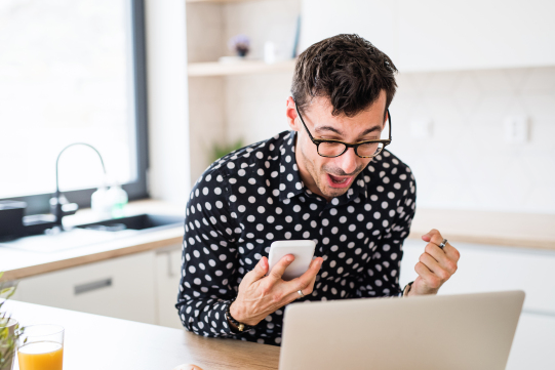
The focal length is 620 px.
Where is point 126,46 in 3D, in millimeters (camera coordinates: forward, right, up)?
(3270, -802, 737)

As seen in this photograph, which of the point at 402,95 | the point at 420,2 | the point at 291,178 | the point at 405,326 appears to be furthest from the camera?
the point at 402,95

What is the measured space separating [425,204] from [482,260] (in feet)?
2.31

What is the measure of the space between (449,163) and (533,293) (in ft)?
2.79

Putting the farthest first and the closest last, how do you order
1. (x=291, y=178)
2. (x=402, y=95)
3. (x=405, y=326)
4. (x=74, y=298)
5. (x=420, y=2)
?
(x=402, y=95)
(x=420, y=2)
(x=74, y=298)
(x=291, y=178)
(x=405, y=326)

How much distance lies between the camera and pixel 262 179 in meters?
1.48

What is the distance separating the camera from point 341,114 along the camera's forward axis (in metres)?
1.30

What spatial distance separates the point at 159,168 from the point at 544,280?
6.59 feet

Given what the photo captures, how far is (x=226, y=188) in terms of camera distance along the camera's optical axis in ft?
4.76

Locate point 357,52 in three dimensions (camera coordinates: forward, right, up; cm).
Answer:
(134, 17, 29)

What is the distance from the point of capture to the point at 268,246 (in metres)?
1.48

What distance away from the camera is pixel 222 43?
347cm

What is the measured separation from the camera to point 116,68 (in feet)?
10.6

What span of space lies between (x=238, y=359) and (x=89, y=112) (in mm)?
2247

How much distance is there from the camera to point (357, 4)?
2651 mm

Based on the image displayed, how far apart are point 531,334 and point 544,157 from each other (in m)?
0.85

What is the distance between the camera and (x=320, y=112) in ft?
4.34

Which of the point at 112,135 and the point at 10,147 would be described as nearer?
the point at 10,147

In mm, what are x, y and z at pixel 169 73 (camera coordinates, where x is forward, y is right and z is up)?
(3262, -571, 592)

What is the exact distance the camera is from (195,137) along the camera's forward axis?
3287mm

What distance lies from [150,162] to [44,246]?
1.25 m

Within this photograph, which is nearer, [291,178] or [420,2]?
[291,178]
